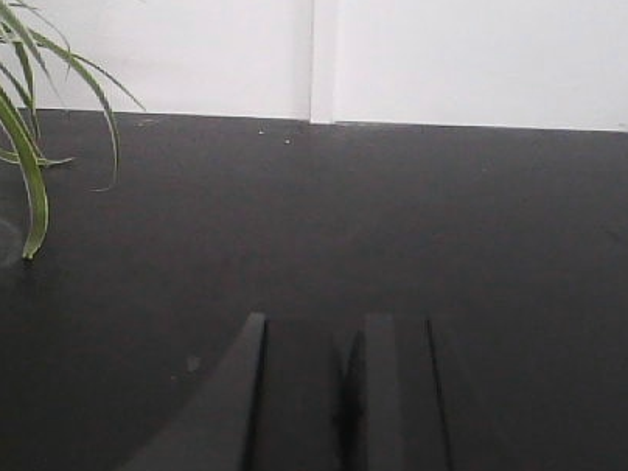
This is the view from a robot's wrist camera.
> Give me the range from the camera to the spot at (504, 170).
Roughly 75.5 centimeters.
> Determine the additional camera distance of the spot at (120, 36) over the spot at (94, 289).
Looks like 33.4 centimeters.
> whether the spot at (524, 142) is farther from the viewer than the spot at (443, 181)
yes
